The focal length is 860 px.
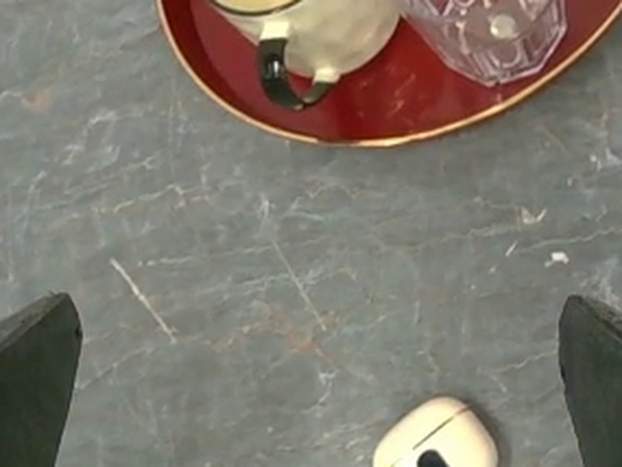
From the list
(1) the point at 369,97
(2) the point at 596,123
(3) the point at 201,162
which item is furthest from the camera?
(3) the point at 201,162

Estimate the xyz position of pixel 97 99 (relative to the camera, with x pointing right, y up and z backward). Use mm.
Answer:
(-135, 86, -541)

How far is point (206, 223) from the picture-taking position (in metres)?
0.484

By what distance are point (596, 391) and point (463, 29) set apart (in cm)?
27.6

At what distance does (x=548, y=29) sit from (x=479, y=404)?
0.586ft

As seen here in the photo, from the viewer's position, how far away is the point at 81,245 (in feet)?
1.693

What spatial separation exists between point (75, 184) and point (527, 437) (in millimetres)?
308

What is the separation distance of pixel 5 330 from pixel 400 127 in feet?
1.116

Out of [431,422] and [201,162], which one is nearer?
[431,422]

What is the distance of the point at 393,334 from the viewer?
42.4cm

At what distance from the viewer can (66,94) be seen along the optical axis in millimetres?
553

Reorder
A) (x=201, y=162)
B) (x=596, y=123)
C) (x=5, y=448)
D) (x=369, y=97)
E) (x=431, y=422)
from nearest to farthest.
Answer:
1. (x=5, y=448)
2. (x=431, y=422)
3. (x=596, y=123)
4. (x=369, y=97)
5. (x=201, y=162)

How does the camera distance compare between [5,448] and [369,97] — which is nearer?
[5,448]

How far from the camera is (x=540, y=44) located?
0.400 meters

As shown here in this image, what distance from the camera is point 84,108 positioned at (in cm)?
54.4

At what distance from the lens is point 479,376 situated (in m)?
0.403

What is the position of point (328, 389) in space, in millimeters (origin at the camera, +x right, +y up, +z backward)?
(9, -78, -430)

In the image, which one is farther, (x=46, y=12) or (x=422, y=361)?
(x=46, y=12)

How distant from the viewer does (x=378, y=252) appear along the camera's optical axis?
438mm

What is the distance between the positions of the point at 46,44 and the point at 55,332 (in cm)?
47.5

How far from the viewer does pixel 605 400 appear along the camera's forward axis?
124 mm

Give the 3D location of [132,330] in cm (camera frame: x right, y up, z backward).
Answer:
(-10.1, -5.4, -48.6)

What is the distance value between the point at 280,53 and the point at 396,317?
14.1cm
